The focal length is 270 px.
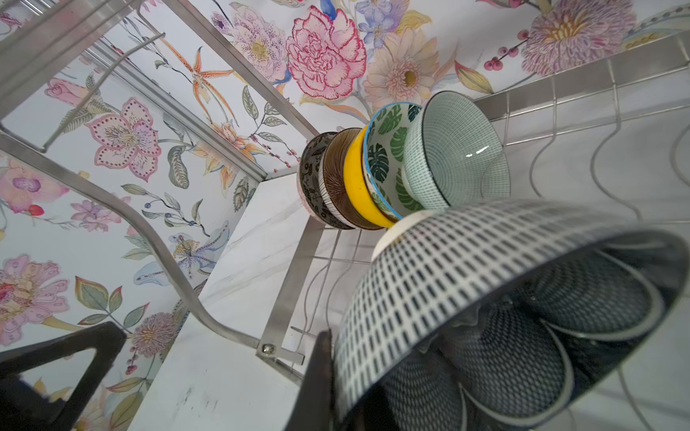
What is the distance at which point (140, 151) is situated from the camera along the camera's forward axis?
1.981ft

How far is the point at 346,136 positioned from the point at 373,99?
178mm

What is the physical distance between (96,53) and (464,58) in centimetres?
71.8

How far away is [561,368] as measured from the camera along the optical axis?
10.9 cm

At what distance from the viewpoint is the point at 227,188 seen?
746 millimetres

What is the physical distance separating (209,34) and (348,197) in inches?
8.76

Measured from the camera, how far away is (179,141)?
659 millimetres

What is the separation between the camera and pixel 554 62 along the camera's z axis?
299 mm

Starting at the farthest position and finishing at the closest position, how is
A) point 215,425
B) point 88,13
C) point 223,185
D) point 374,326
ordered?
point 223,185 → point 215,425 → point 88,13 → point 374,326

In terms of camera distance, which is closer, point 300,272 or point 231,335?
point 231,335

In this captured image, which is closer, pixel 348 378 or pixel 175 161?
pixel 348 378

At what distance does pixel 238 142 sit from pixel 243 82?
0.219 m

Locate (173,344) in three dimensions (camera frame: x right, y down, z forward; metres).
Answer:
(-0.382, 0.266, 0.596)

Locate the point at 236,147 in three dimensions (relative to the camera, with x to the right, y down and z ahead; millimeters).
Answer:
(-306, -181, 724)

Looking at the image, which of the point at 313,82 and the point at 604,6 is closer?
the point at 604,6

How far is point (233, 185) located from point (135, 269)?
0.296 meters

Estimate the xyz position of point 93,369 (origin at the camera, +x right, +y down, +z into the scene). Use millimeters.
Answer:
(-141, 80, 150)

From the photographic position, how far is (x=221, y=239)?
0.736 m

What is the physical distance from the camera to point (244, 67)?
29.8cm

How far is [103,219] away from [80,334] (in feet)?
1.859

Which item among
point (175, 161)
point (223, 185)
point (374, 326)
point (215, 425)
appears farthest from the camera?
point (223, 185)

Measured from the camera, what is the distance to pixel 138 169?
0.604 metres

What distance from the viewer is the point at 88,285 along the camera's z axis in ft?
1.799
